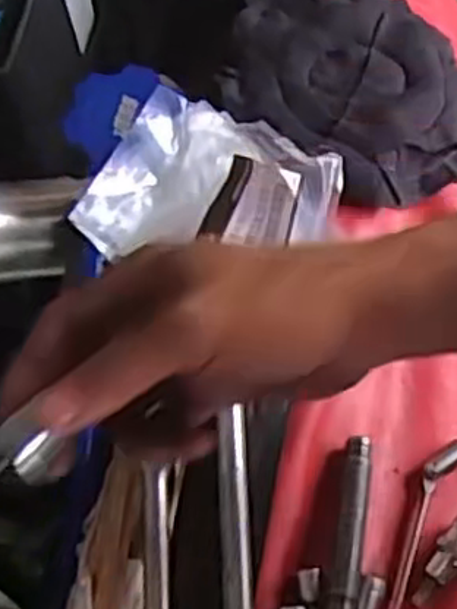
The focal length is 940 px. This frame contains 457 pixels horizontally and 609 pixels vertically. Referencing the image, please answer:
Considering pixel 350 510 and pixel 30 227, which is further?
pixel 30 227

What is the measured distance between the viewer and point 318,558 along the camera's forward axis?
0.514 metres

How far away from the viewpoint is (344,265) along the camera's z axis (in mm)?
356

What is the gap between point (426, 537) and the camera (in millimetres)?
527

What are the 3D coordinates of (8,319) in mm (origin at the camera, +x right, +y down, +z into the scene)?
(-161, 11, 723)

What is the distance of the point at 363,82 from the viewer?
0.632 metres

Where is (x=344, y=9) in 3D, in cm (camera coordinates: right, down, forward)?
(8.1, -20.4, 64.4)

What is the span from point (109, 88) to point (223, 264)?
23.3cm

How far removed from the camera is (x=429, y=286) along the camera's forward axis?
1.176 ft

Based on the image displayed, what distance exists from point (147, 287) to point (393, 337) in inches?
3.86

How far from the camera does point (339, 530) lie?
0.521 m

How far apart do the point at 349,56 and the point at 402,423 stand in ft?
0.836

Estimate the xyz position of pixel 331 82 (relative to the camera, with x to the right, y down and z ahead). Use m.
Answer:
(0.069, -0.149, 0.625)

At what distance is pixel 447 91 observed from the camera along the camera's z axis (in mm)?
632

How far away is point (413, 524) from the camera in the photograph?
53.2 cm

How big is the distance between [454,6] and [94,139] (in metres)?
0.348

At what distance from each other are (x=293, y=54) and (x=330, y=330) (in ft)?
1.050

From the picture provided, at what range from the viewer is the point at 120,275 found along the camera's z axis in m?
0.380

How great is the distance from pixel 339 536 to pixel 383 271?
217 millimetres
